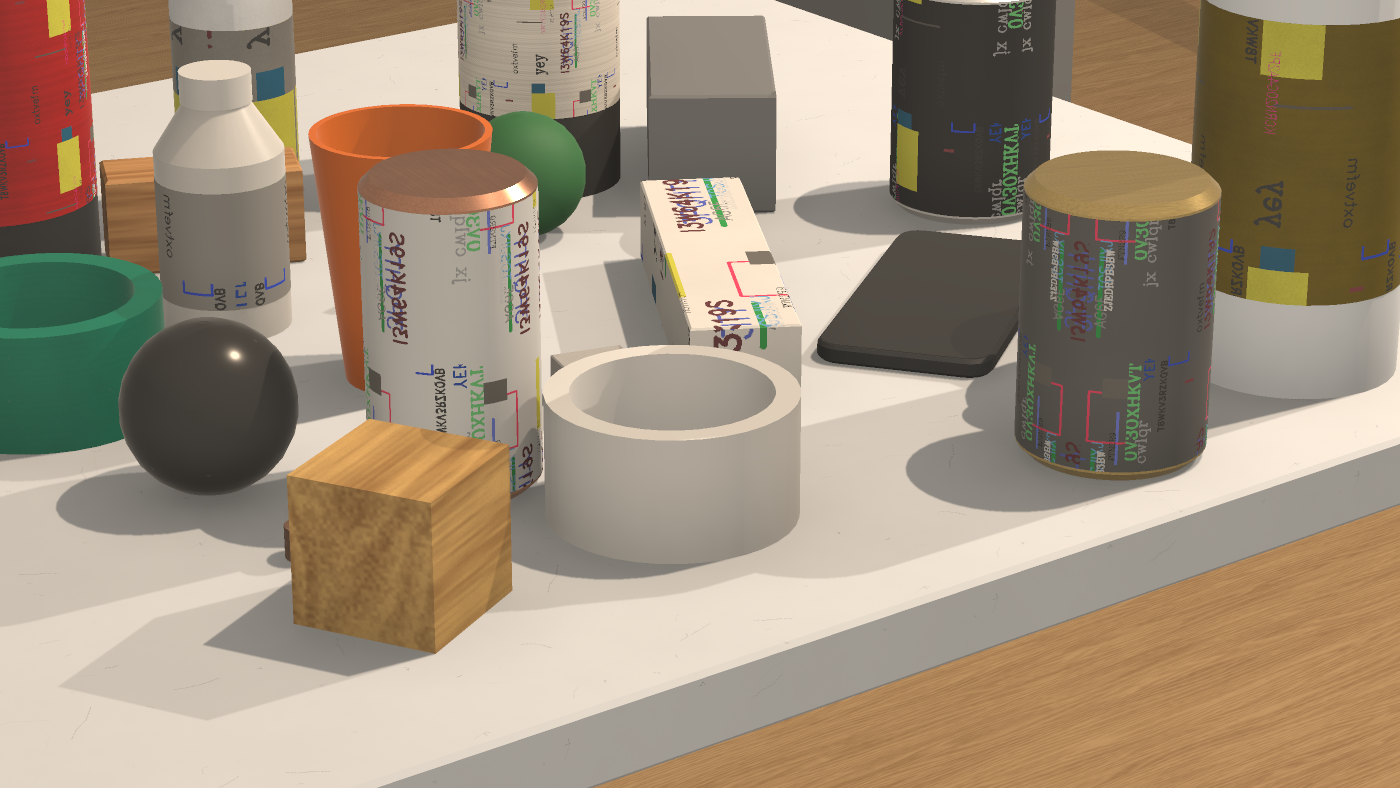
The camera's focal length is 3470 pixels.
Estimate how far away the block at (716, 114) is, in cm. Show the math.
Real size ≈ 5.9 cm
Edges: (647, 114), (776, 114)
Size in pixels = 776 - 647 = 129 px
Depth = focal length × real size / size in pixels = 3470 × 5.9 / 129 = 158.7 cm
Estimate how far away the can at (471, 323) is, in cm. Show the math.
Real size ≈ 6.5 cm
Edges: (363, 325), (540, 322)
Size in pixels = √((540 - 363)² + (325 - 322)²) = 177 px
Depth = focal length × real size / size in pixels = 3470 × 6.5 / 177 = 127.4 cm
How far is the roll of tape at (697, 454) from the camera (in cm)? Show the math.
Real size ≈ 9.2 cm
Edges: (544, 454), (799, 454)
Size in pixels = 799 - 544 = 255 px
Depth = focal length × real size / size in pixels = 3470 × 9.2 / 255 = 125.2 cm
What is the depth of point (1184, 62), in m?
4.224
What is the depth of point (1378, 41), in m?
1.339
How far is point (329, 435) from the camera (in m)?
1.354
